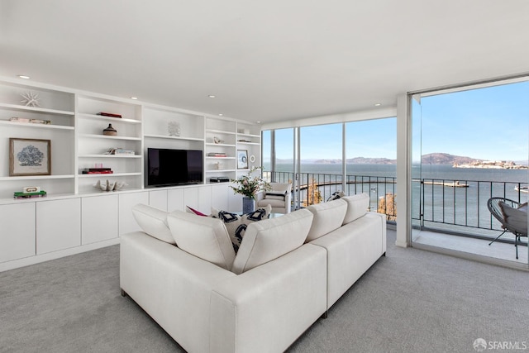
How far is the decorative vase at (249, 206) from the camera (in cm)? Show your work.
Opposite edges: (247, 196), (247, 213)
True span ≈ 31.0 cm
Apparent span = 213 - 196 = 17 px
Focal length ≈ 240 px
Distance = focal length × true span / apparent span = 240 × 31.0 / 17 = 437.6 cm
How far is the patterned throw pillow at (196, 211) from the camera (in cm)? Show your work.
Opposite edges: (186, 206), (207, 216)
True span ≈ 21.3 cm
Apparent span = √((207 - 186)² + (216 - 206)²) = 23 px
Distance = focal length × true span / apparent span = 240 × 21.3 / 23 = 222.3 cm
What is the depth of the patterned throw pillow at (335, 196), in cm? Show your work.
Opposite edges: (327, 200), (345, 195)
True span ≈ 24.1 cm
Apparent span = √((345 - 327)² + (200 - 195)²) = 19 px
Distance = focal length × true span / apparent span = 240 × 24.1 / 19 = 304.4 cm
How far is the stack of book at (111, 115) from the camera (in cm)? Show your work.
Opposite edges: (97, 113), (122, 116)
True span ≈ 40.5 cm
Apparent span = √((122 - 97)² + (116 - 113)²) = 25 px
Distance = focal length × true span / apparent span = 240 × 40.5 / 25 = 388.8 cm
